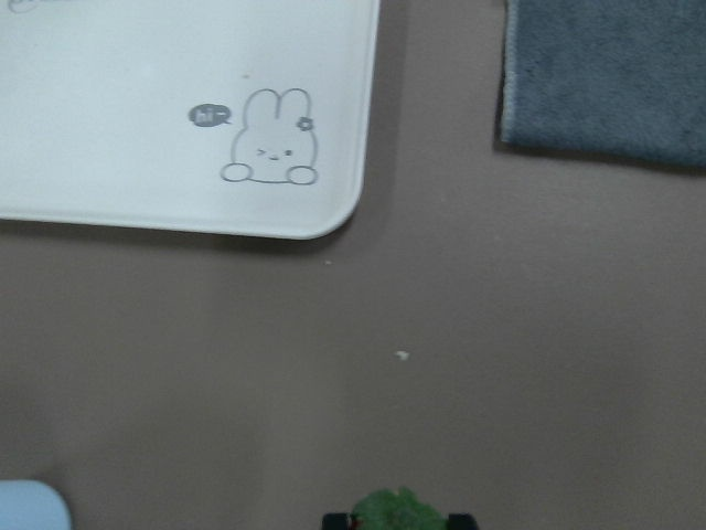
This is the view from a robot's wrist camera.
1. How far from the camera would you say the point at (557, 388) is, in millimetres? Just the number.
259
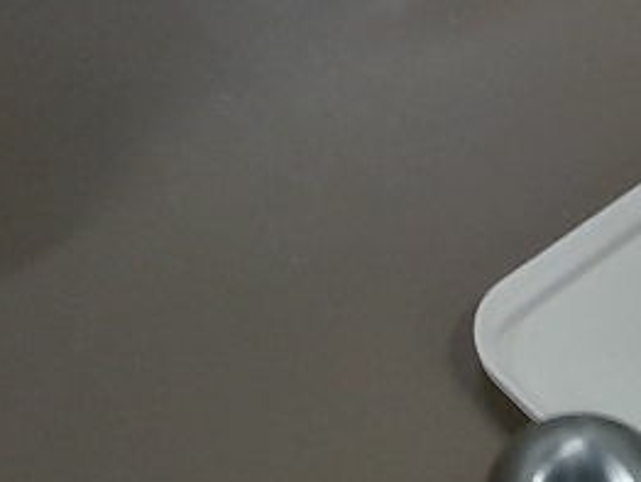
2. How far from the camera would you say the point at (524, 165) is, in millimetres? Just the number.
547
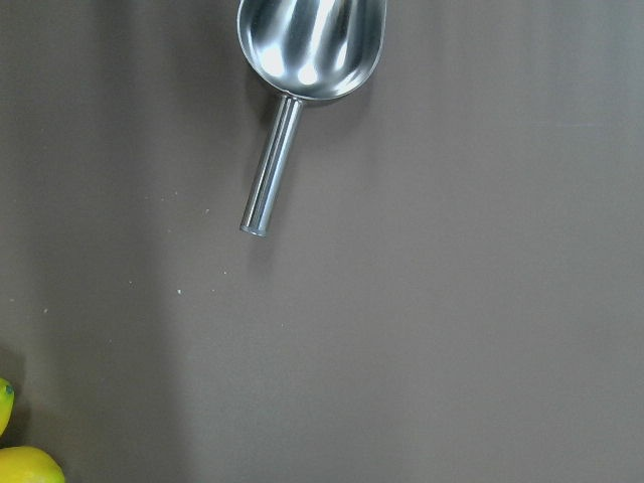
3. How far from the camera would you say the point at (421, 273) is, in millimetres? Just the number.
378
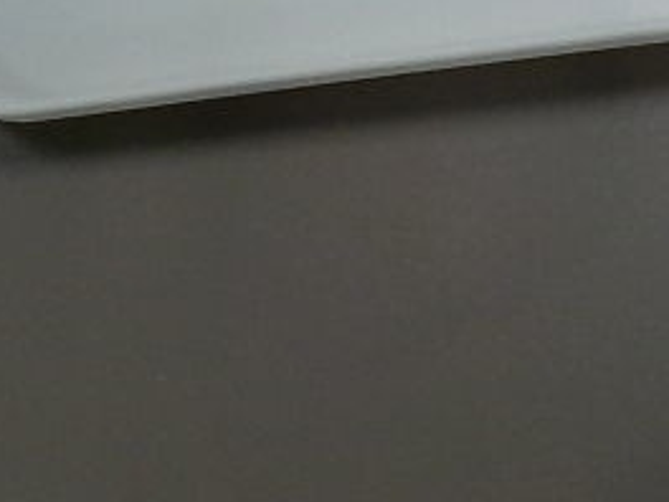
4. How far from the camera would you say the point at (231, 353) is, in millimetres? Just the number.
306
